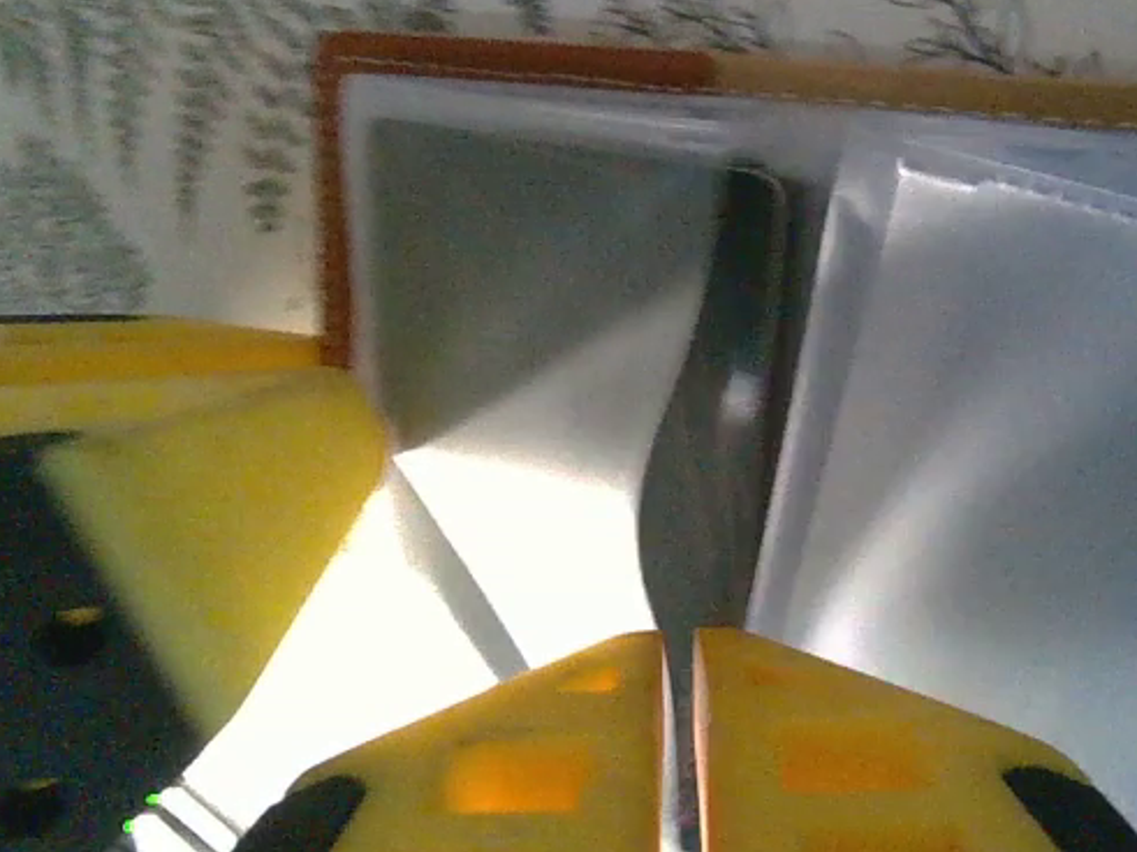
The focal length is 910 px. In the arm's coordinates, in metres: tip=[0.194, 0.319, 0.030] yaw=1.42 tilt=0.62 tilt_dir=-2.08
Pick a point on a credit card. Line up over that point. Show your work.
Credit card: pixel (721, 380)
Spot straight below the gripper: (750, 612)
Offset right in the picture ≈ -0.003 m
Offset up in the picture ≈ 0.028 m
Picture right, in the arm's axes = (cos(yaw), sin(yaw)) = (cos(1.42), sin(1.42)) = (0.150, 0.989)
Picture up, in the arm's axes = (-sin(yaw), cos(yaw)) = (-0.989, 0.150)
Move = offset right · picture right + offset up · picture up = -0.003 · (0.150, 0.989) + 0.028 · (-0.989, 0.150) = (-0.028, 0.001) m
Goal = tip + move = (0.194, 0.319) + (-0.028, 0.001) = (0.166, 0.320) m
Length of the move = √((-0.028)² + 0.001²) = 0.028 m
Lined up already (within 0.02 m)? 0.028 ≥ 0.02, so no
